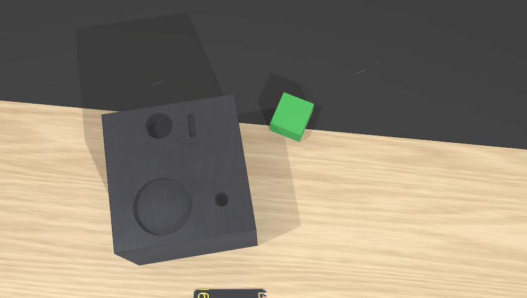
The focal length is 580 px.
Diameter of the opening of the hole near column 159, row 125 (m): 0.018
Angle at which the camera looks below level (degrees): 73
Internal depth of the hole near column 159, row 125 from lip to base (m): 0.011
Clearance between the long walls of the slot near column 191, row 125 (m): 0.005
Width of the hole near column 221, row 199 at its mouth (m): 0.009
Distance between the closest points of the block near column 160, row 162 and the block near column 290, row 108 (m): 0.025
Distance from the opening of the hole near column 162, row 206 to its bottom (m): 0.005
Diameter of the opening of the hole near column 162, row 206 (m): 0.038
